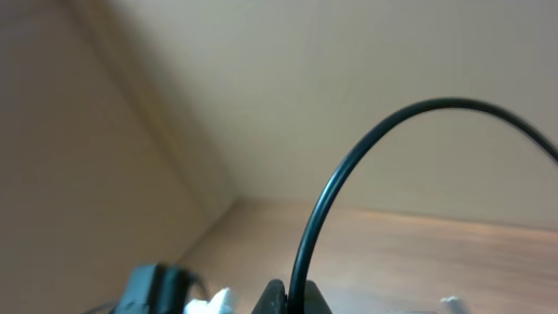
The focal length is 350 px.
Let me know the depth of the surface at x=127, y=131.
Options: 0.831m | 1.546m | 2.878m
0.831m
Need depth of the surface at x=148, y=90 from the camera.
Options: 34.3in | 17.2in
34.3in
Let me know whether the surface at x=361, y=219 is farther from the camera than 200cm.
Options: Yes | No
No
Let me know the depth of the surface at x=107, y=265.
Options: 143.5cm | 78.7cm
78.7cm
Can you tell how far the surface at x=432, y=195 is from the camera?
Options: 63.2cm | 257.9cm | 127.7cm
63.2cm
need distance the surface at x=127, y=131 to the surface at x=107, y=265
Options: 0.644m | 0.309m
0.309m
